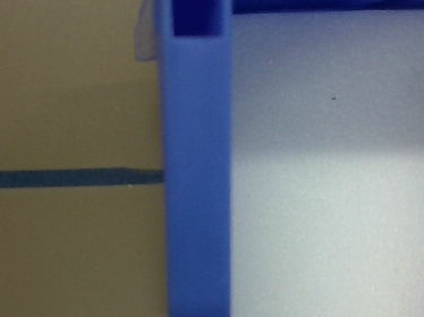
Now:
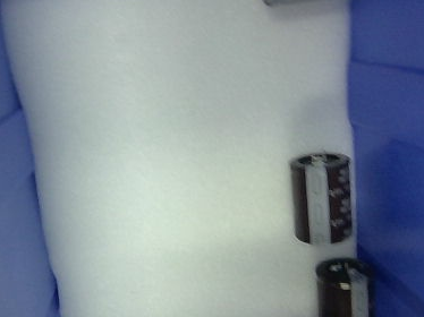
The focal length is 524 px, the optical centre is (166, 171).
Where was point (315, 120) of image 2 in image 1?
out of view
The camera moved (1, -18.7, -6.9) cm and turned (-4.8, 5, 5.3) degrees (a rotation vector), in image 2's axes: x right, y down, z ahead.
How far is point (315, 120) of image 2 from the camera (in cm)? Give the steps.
Same point in image 1: out of view, so can't triangulate
Depth ~ 29.1 cm
